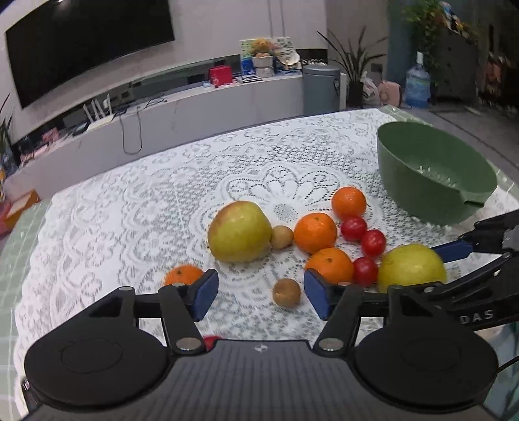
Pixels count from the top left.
The green colander bowl or the orange at pixel x=316, y=230: which one is farther away from the camera?

The green colander bowl.

How wide is the fruit at pixel x=240, y=230 where the fingers would close on it? Measure in cm.

6.4 centimeters.

